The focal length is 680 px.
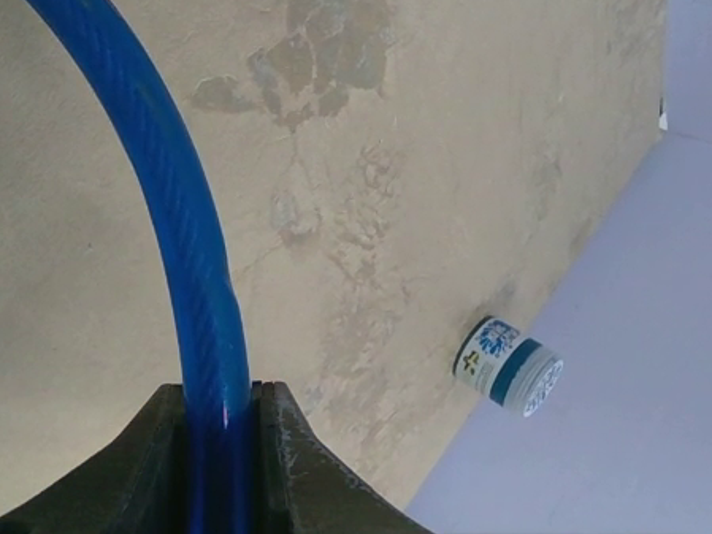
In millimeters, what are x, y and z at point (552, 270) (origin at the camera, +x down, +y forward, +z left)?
(3, 721, -195)

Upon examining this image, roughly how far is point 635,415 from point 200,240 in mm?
707

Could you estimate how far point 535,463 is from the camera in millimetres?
739

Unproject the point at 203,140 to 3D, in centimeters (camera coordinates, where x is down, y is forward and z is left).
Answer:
(-4.9, 25.7, 5.9)

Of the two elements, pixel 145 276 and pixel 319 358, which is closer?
pixel 145 276

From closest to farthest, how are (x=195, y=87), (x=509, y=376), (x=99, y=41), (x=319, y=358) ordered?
1. (x=99, y=41)
2. (x=195, y=87)
3. (x=319, y=358)
4. (x=509, y=376)

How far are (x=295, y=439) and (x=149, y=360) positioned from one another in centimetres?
20.6

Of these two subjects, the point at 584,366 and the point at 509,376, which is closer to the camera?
the point at 509,376

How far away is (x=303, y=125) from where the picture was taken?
0.990 ft

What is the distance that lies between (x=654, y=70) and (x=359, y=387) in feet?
1.356

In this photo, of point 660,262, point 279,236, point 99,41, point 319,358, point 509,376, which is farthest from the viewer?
point 660,262

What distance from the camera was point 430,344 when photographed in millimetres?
552

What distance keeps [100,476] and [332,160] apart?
257 mm

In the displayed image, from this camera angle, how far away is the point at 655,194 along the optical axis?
31.73 inches

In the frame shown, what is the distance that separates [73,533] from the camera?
66 millimetres

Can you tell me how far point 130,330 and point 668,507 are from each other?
60.6cm

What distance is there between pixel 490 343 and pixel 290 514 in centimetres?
54.4

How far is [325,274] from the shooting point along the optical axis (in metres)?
0.377

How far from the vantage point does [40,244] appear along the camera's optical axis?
0.719 ft

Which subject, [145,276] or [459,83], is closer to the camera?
[145,276]

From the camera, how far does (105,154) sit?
0.735 feet

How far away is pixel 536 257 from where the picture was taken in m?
0.662

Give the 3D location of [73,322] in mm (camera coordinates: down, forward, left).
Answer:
(21, 247, 107)
